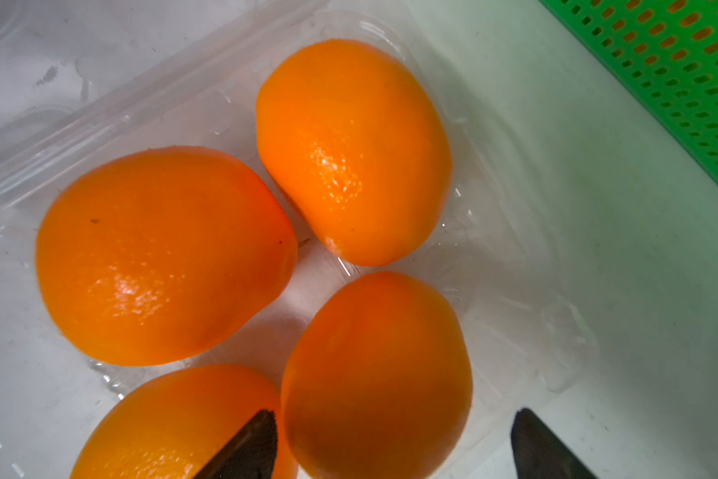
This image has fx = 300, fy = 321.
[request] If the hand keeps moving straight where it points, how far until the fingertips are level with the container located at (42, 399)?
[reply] Around 3.5 cm.
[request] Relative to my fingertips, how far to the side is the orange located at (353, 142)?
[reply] Left: 1.3 cm.
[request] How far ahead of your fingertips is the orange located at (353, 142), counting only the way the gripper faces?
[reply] Around 3.0 cm.
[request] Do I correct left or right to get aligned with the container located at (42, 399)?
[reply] Left.
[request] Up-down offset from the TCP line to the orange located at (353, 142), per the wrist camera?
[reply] Up: 7.5 cm.
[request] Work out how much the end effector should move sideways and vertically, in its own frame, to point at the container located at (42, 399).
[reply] Left: 16.8 cm / down: 3.4 cm.
